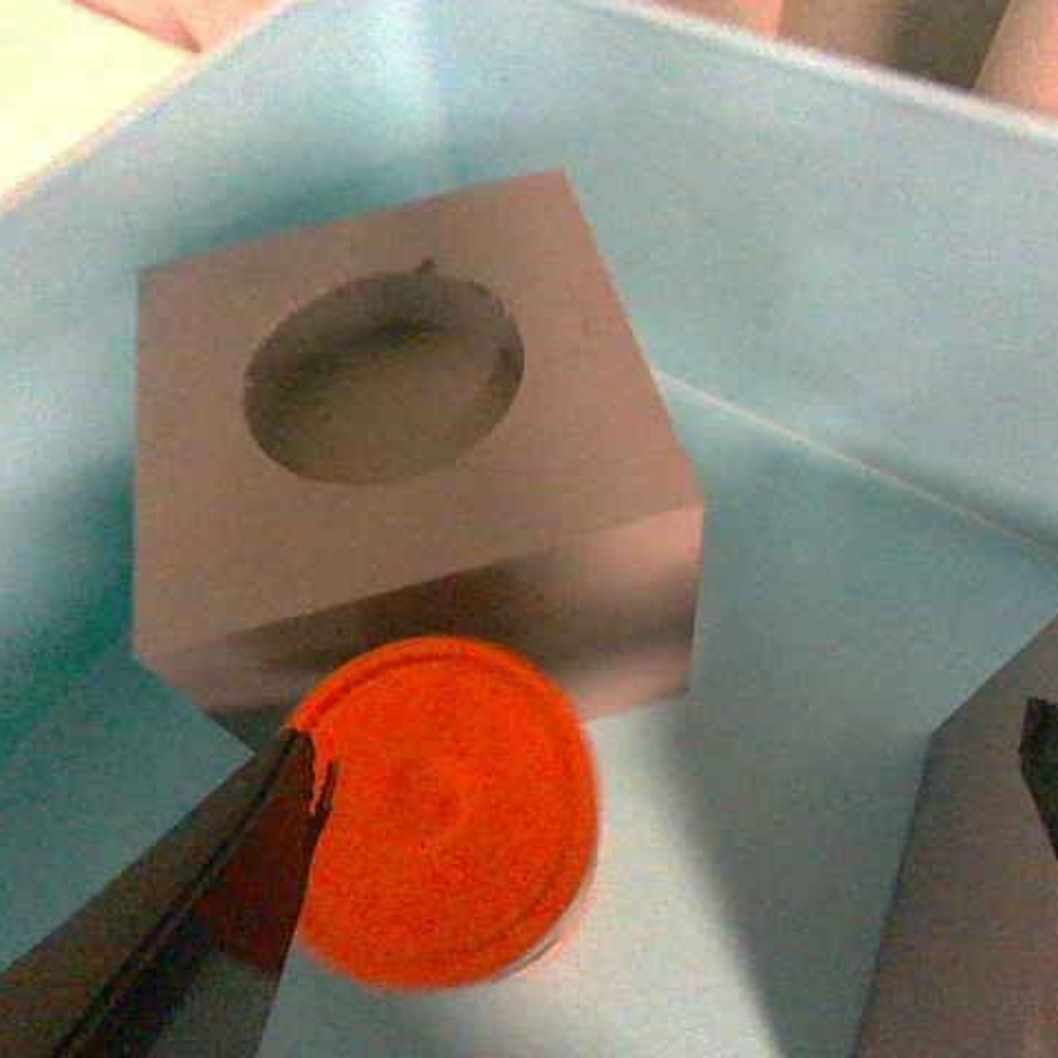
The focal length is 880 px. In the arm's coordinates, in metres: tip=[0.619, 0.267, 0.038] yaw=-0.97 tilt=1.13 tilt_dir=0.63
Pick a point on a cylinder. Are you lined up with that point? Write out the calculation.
Cylinder: at (441, 805)
Where the gripper would land if lowered straight down: (623, 924)
Offset right in the picture ≈ -0.025 m
Offset up in the picture ≈ -0.001 m
Picture right, in the arm's axes = (cos(yaw), sin(yaw)) = (cos(-0.97), sin(-0.97)) = (0.565, -0.825)
Picture up, in the arm's axes = (-sin(yaw), cos(yaw)) = (0.825, 0.565)
Move = offset right × picture right + offset up × picture up = -0.025 × (0.565, -0.825) + (-0.001) × (0.825, 0.565) = (-0.015, 0.020) m
Target = tip + move = (0.619, 0.267) + (-0.015, 0.020) = (0.604, 0.287) m
Length of the move = √((-0.015)² + 0.020²) = 0.025 m
Lined up (within 0.02 m)? 0.025 ≥ 0.02, so no
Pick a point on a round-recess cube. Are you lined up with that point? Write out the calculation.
Round-recess cube: at (408, 463)
Where the gripper would land if lowered straight down: (623, 924)
Offset right in the picture ≈ -0.037 m
Offset up in the picture ≈ 0.061 m
Picture right, in the arm's axes = (cos(yaw), sin(yaw)) = (cos(-0.97), sin(-0.97)) = (0.565, -0.825)
Picture up, in the arm's axes = (-sin(yaw), cos(yaw)) = (0.825, 0.565)
Move = offset right × picture right + offset up × picture up = -0.037 × (0.565, -0.825) + 0.061 × (0.825, 0.565) = (0.029, 0.065) m
Target = tip + move = (0.619, 0.267) + (0.029, 0.065) = (0.648, 0.332) m
Length of the move = √(0.029² + 0.065²) = 0.071 m
Lined up (within 0.02 m)? 0.071 ≥ 0.02, so no
